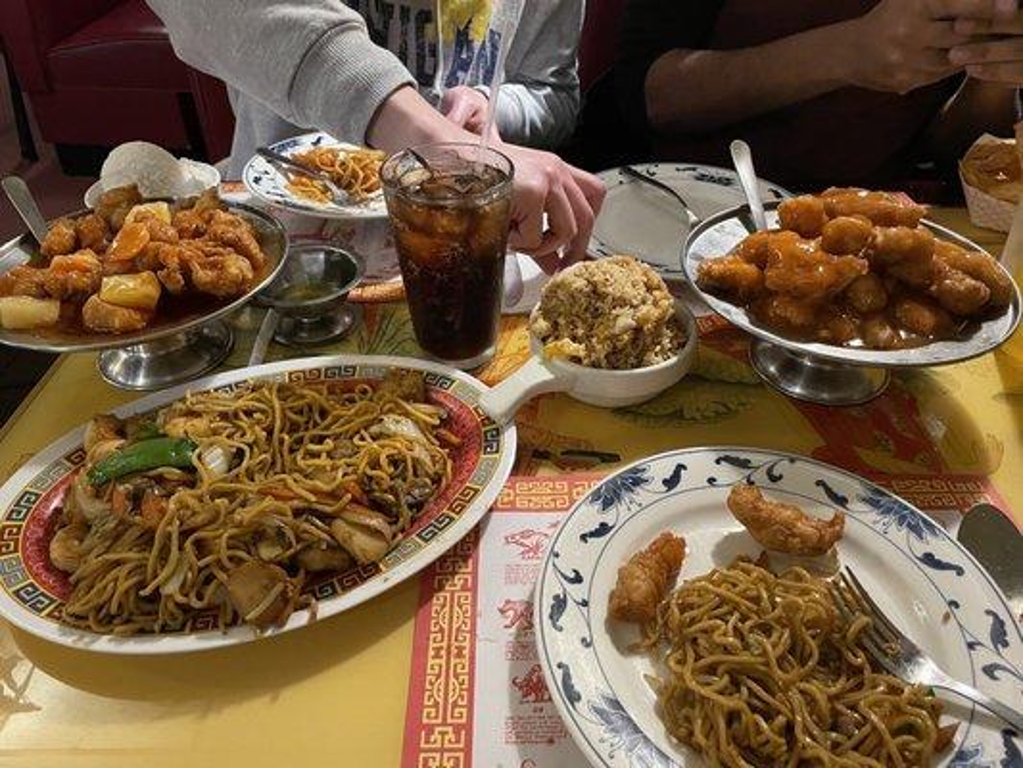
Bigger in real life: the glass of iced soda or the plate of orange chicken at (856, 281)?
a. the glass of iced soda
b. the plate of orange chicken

b

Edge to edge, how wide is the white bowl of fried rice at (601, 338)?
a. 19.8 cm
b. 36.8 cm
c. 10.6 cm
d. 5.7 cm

c

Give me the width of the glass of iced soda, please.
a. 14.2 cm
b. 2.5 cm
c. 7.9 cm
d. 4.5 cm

c

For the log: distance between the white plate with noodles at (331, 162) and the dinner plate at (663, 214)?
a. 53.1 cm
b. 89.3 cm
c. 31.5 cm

c

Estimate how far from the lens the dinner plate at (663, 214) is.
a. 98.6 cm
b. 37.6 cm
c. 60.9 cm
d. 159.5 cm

a

